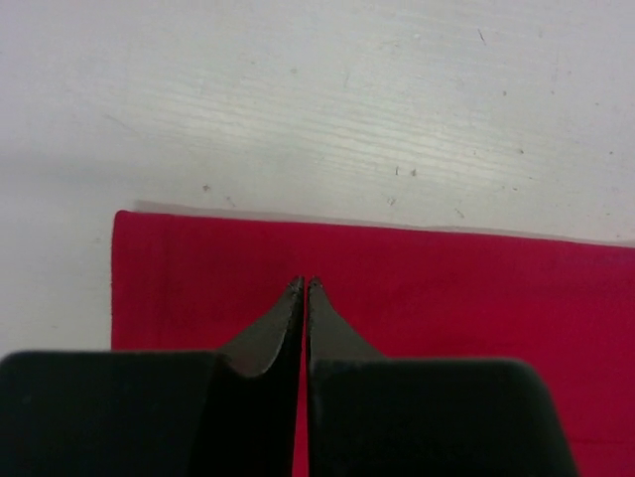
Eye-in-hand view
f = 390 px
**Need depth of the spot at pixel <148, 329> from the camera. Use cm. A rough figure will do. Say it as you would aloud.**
Eighteen centimetres

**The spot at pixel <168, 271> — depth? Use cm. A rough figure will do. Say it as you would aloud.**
Eighteen centimetres

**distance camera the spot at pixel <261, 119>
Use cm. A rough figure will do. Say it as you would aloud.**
Seventeen centimetres

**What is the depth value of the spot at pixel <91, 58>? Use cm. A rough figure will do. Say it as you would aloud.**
Sixteen centimetres

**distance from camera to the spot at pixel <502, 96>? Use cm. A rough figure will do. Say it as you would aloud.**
Eighteen centimetres

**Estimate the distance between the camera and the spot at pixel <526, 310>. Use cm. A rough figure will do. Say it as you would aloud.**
Nineteen centimetres

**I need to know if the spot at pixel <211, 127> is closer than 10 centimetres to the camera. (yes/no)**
No

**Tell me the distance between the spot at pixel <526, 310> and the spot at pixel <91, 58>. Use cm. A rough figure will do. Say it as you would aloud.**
Twenty-three centimetres

